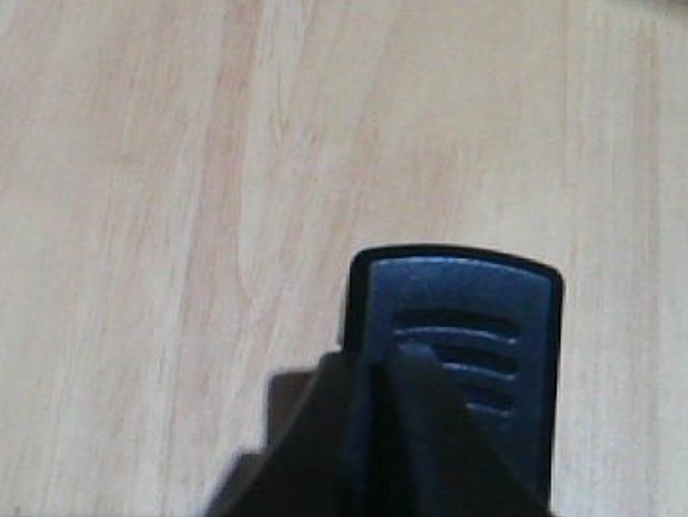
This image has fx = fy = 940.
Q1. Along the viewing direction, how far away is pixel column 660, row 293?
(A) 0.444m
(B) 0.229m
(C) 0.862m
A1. (B) 0.229m

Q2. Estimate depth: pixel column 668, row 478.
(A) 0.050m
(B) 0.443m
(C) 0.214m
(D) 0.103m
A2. (C) 0.214m

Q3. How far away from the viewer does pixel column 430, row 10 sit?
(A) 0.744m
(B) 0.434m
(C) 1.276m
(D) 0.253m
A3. (D) 0.253m

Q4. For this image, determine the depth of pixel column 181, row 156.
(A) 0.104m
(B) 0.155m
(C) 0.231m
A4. (C) 0.231m

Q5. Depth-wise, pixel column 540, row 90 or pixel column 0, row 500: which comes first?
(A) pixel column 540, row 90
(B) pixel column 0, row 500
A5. (B) pixel column 0, row 500

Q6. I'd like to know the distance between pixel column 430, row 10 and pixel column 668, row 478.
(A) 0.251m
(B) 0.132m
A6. (B) 0.132m

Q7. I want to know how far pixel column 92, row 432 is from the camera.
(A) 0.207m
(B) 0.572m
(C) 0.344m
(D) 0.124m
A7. (A) 0.207m

